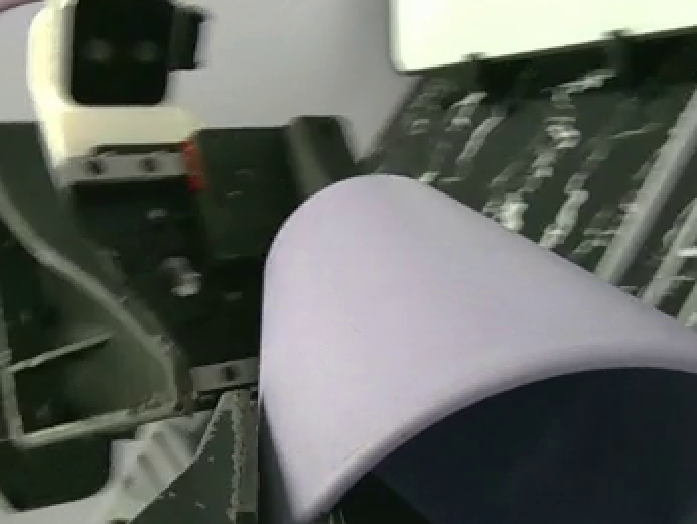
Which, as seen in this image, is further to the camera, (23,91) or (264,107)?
(264,107)

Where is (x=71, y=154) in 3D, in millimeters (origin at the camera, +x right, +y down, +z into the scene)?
(-96, -37, 271)

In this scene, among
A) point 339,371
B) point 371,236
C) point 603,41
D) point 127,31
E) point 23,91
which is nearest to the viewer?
point 339,371

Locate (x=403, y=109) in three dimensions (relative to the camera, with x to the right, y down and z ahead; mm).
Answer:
(55, -155, 827)

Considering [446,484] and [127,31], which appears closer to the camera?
[446,484]

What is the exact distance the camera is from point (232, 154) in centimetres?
29.5

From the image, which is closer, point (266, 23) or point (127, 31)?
point (127, 31)

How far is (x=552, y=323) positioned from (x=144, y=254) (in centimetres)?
20.5

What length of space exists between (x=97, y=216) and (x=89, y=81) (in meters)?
0.050

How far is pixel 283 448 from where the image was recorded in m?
0.108

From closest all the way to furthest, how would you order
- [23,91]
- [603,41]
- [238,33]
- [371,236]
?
[371,236] → [603,41] → [23,91] → [238,33]

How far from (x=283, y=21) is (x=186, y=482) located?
73.9cm

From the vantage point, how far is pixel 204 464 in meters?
0.106

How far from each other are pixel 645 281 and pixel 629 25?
0.668 feet

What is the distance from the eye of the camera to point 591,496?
153mm

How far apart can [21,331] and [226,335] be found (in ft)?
0.264

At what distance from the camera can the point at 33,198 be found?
226 millimetres

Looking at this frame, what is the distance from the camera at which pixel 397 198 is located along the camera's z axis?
7.40 inches

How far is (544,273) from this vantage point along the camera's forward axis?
120 millimetres

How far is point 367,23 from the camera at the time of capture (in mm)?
834

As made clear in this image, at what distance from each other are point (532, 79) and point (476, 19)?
74 millimetres

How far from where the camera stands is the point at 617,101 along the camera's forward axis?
2.025 feet

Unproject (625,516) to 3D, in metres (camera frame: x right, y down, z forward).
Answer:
(0.052, 0.048, 0.148)
